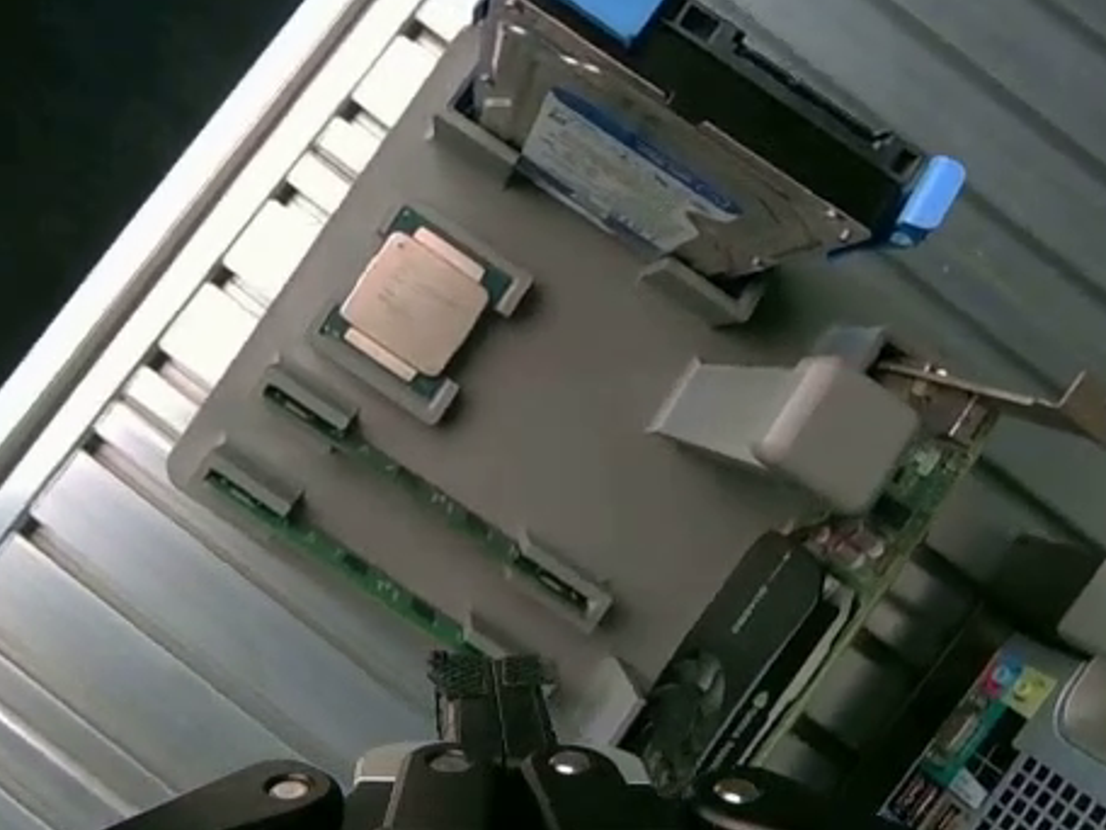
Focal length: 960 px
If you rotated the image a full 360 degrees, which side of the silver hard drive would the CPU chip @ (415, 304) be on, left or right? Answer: left
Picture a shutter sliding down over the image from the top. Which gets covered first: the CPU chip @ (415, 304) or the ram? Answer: the CPU chip
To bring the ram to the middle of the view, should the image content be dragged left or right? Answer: right
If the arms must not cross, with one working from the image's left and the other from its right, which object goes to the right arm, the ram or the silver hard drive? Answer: the silver hard drive
